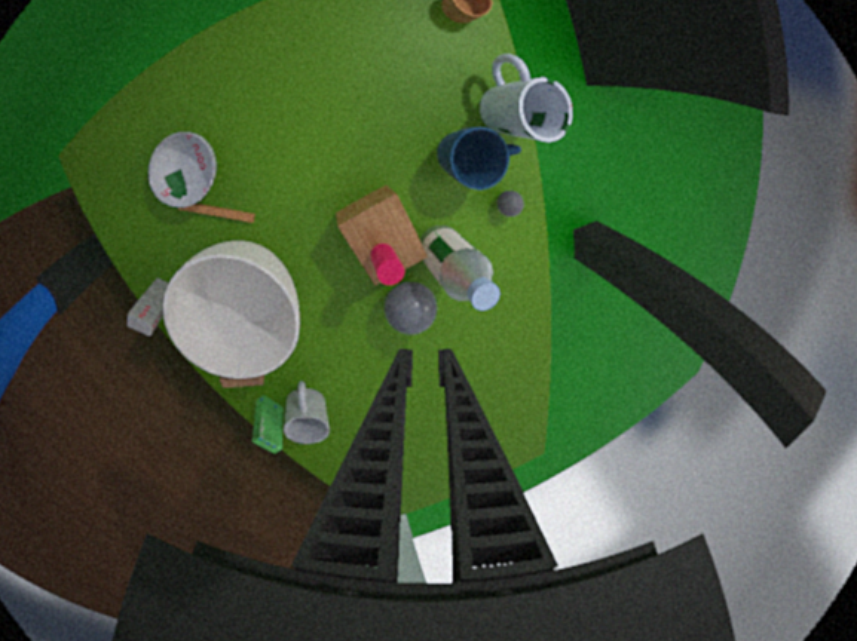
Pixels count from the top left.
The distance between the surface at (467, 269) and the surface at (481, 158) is 0.157 m.
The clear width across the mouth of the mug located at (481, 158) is 0.066 m.
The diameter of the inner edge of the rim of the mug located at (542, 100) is 0.064 m.
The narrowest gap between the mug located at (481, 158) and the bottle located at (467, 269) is 0.062 m.
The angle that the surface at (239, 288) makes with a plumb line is 90°.
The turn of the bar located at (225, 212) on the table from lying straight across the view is 23°.
